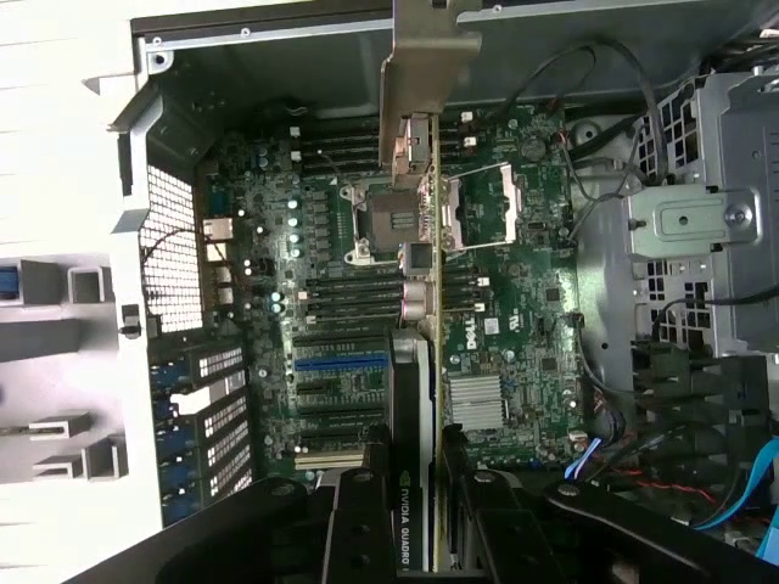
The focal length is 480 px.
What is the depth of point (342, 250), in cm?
41.4
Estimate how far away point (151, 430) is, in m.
0.266
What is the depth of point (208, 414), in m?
0.330
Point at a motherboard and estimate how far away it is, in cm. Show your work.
Location: (320, 260)
Edge pixels: (211, 307), (575, 282)
Size in the image = sqrt((575 - 211)^2 + (307 - 282)^2) = 365 px
Real size: about 31.0 cm
Distance from the camera = focal length * real size / size in the image = 480 * 31.0 / 365 = 40.8 cm
